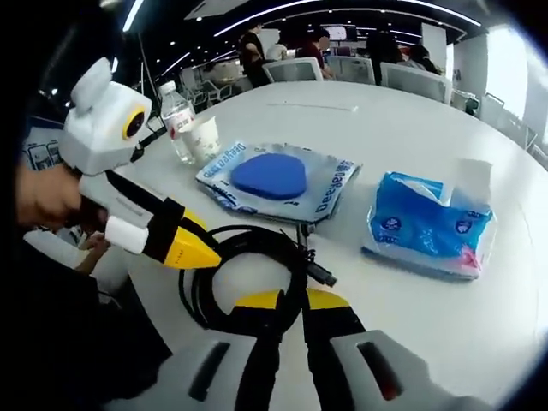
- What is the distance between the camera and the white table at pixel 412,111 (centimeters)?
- Estimated at 45 centimeters.
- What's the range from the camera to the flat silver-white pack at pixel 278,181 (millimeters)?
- Estimated at 231 millimeters.
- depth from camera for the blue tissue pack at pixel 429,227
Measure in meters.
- The depth is 0.13 meters.
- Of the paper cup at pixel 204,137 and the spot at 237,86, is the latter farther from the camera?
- Yes
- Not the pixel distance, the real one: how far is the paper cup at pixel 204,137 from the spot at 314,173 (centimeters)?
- Looks like 19 centimeters.
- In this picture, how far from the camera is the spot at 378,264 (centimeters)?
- Close to 15 centimeters.
